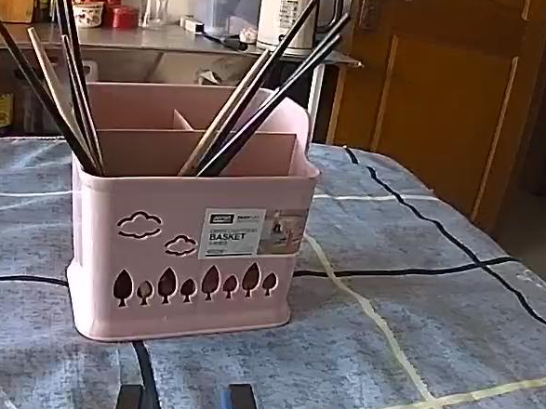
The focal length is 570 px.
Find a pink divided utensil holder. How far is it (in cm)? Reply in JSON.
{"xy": [175, 255], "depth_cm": 34.5}
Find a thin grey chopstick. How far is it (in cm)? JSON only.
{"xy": [232, 151], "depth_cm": 31.7}
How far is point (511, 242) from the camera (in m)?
2.301
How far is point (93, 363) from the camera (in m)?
0.330
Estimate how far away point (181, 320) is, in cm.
36.9
